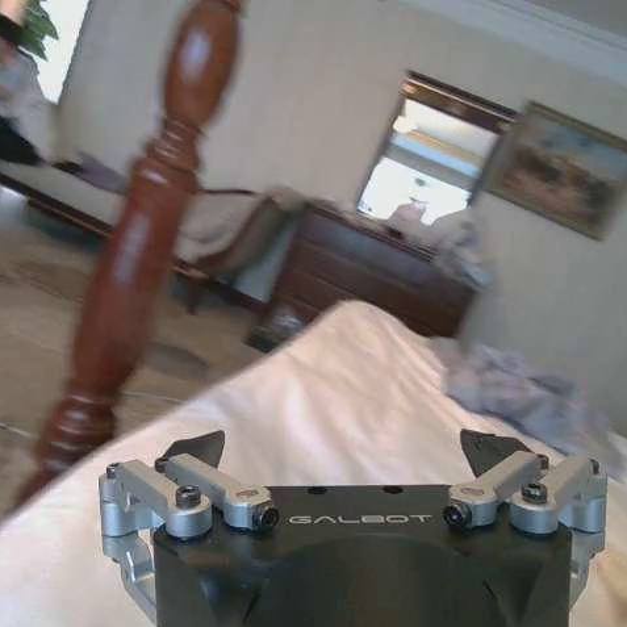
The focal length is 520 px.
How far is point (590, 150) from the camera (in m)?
3.189
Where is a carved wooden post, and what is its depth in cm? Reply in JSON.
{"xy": [113, 329], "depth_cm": 63.0}
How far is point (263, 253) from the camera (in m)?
3.579
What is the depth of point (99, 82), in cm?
368.2
